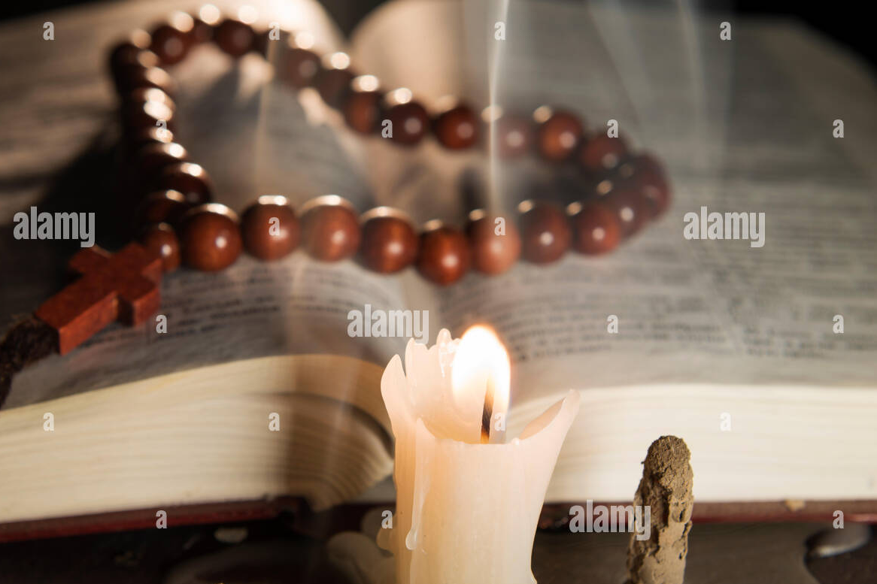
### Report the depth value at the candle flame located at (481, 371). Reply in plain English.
The candle flame located at (481, 371) lies at roughly 8.0in from the camera.

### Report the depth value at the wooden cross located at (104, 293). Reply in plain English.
The wooden cross located at (104, 293) lies at roughly 9.8in from the camera.

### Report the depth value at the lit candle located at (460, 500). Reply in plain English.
The lit candle located at (460, 500) lies at roughly 8.0in from the camera.

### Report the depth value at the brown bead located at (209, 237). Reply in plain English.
The brown bead located at (209, 237) lies at roughly 10.4in from the camera.

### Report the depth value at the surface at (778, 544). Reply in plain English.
The surface at (778, 544) lies at roughly 9.6in from the camera.

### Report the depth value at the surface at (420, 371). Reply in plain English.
The surface at (420, 371) lies at roughly 8.2in from the camera.

